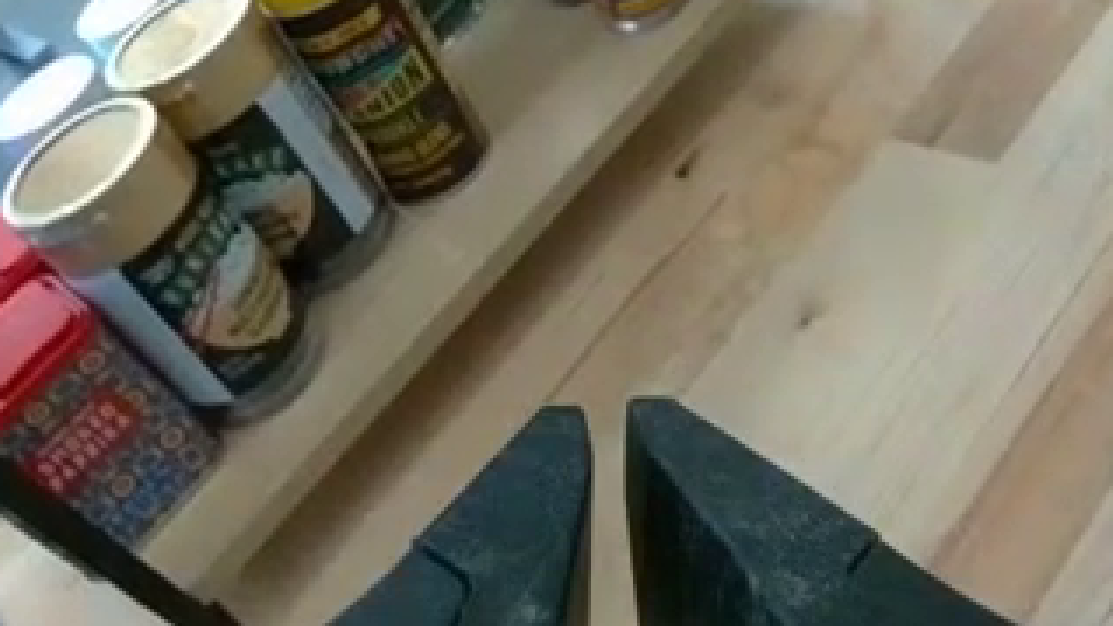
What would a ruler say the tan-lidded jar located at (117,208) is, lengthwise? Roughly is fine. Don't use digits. twelve centimetres
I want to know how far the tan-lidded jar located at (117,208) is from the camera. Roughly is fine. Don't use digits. thirty-five centimetres
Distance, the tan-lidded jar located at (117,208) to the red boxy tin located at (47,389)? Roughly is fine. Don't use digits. six centimetres
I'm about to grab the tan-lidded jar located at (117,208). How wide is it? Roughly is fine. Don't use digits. five centimetres
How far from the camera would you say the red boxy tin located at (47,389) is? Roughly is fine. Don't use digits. thirty-six centimetres
